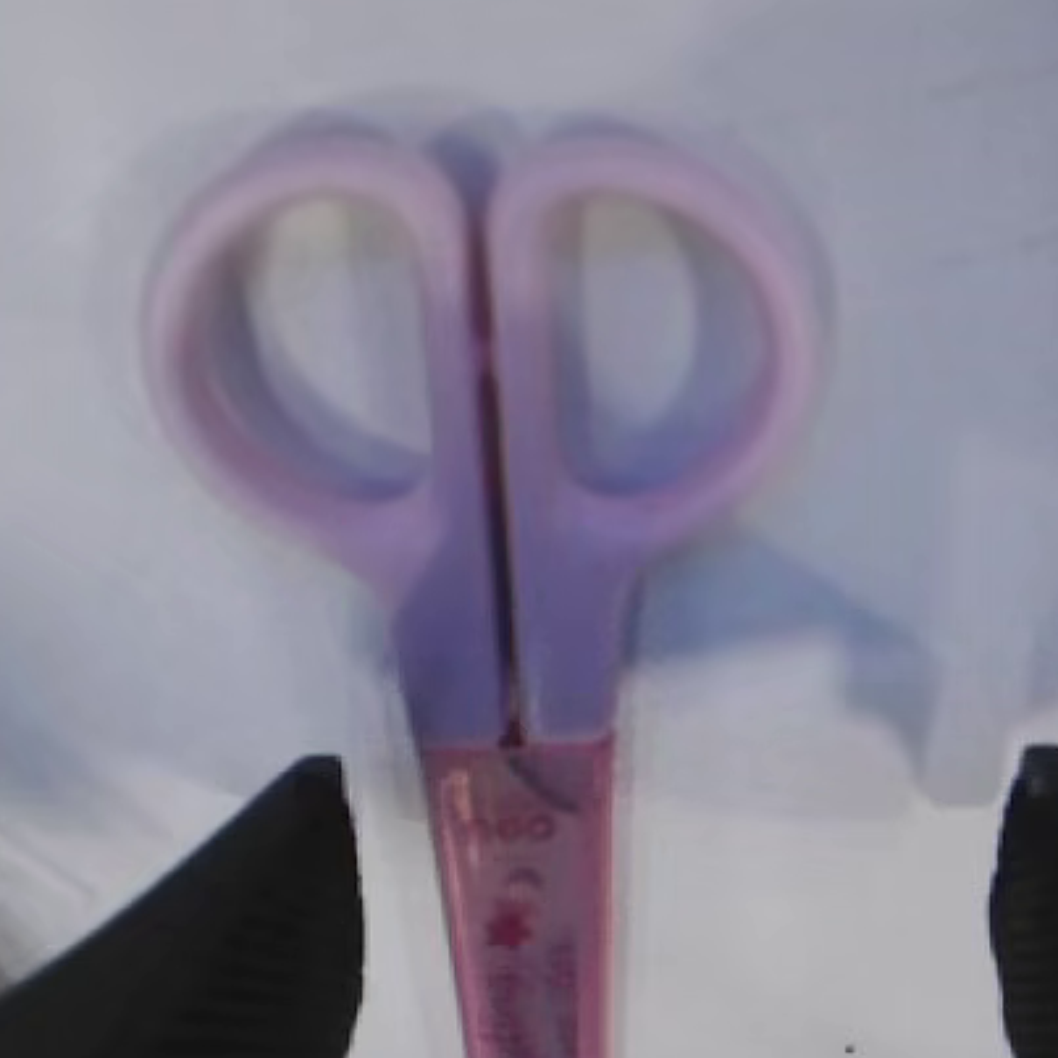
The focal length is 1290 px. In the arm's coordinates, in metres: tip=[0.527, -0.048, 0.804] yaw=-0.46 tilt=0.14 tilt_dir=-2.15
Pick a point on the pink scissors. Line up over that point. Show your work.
Pink scissors: pixel (500, 620)
Spot straight below the gripper: (671, 733)
Error right in the picture ≈ -0.015 m
Error up in the picture ≈ 0.017 m
Picture right, in the arm's axes = (cos(yaw), sin(yaw)) = (cos(-0.46), sin(-0.46)) = (0.896, -0.444)
Picture up, in the arm's axes = (-sin(yaw), cos(yaw)) = (0.444, 0.896)
Move = error right × picture right + error up × picture up = -0.015 × (0.896, -0.444) + 0.017 × (0.444, 0.896) = (-0.006, 0.022) m
Goal = tip + move = (0.527, -0.048) + (-0.006, 0.022) = (0.521, -0.026) m
Distance to move = √((-0.006)² + 0.022²) = 0.023 m
Lined up before the move (within 0.02 m)? 0.023 ≥ 0.02, so no
